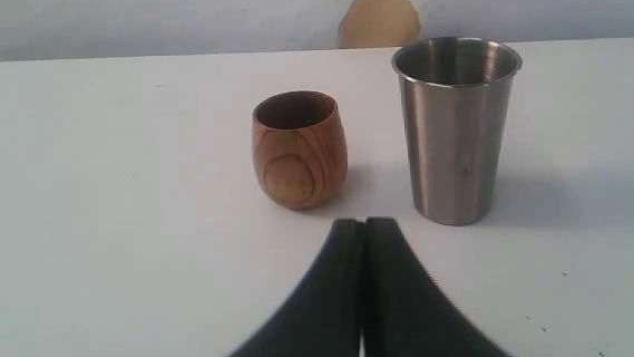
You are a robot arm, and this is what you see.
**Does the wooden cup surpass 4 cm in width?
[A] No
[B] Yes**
B

